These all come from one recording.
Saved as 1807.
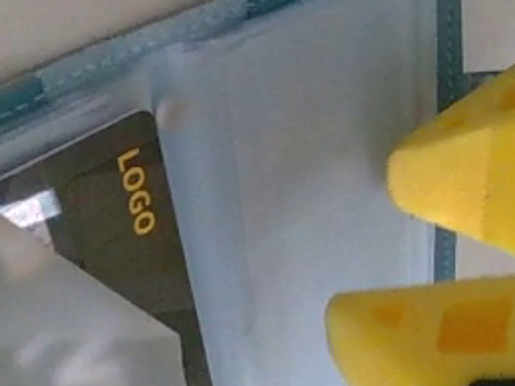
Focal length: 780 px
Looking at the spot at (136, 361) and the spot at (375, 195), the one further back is the spot at (375, 195).
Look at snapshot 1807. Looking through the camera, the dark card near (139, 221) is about 135 mm away.
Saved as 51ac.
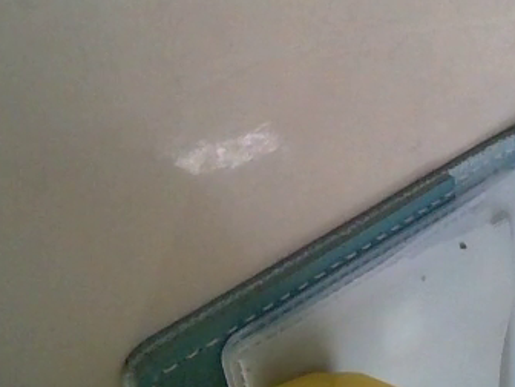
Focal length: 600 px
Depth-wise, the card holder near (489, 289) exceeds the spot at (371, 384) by 28 mm.
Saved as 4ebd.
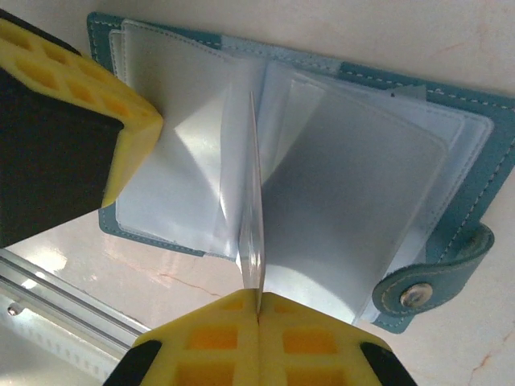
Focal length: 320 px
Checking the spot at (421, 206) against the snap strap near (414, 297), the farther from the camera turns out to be the spot at (421, 206).
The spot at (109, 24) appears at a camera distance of 122 mm.
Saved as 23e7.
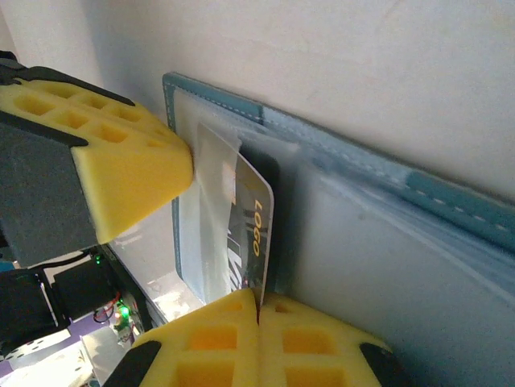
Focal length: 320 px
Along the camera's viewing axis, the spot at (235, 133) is 94 mm out.
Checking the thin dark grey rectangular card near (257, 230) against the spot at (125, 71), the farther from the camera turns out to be the spot at (125, 71).
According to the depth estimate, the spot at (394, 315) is 72 mm from the camera.
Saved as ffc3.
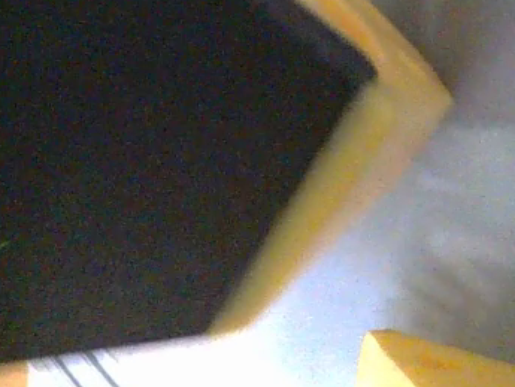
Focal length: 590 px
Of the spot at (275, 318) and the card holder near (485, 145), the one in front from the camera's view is the card holder near (485, 145).
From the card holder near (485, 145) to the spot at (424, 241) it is 20 mm.
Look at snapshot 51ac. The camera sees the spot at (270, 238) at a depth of 81 mm.
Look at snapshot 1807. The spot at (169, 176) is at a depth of 138 mm.
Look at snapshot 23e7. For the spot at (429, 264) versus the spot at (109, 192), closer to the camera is the spot at (429, 264).
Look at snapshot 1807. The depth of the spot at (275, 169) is 161 mm.
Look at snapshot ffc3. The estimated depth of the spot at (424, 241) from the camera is 95 mm.
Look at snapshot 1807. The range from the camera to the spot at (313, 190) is 172 mm.
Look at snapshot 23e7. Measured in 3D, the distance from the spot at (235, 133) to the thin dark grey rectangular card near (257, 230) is 30 mm.
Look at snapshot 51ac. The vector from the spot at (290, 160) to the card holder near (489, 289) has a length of 59 mm.
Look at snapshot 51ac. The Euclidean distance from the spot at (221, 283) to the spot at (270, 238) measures 9 mm.
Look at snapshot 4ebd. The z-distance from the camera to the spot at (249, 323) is 70 mm.
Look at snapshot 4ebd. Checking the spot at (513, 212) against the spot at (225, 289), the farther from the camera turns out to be the spot at (225, 289).
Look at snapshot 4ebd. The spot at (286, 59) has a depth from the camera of 108 mm.
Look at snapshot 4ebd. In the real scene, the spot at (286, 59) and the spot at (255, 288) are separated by 76 mm, point to point.
